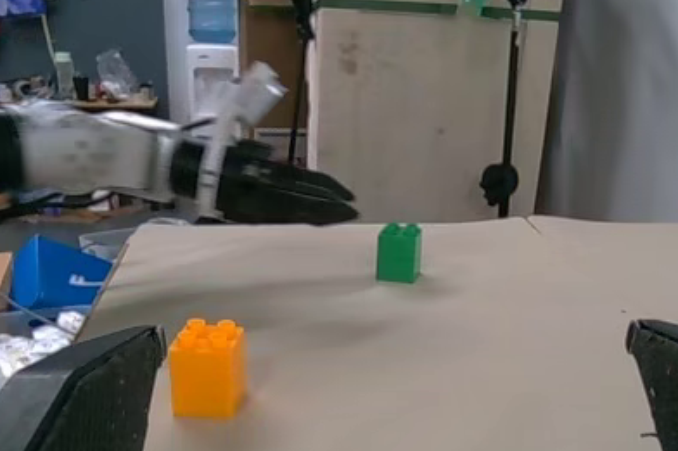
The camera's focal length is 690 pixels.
With the camera unmoved, the horizontal direction the orange-yellow cube @ [208, 360] must move in to be centred is right.
To reach the green cube @ [400, 241], the orange-yellow cube @ [208, 360] would have to move horizontally in the image, toward the right.
the depth move for the orange-yellow cube @ [208, 360] to reach the green cube @ [400, 241], relative to the camera, is farther
The orange-yellow cube @ [208, 360] is the target; the vertical direction the green cube @ [400, 241] needs to travel in the image is down.
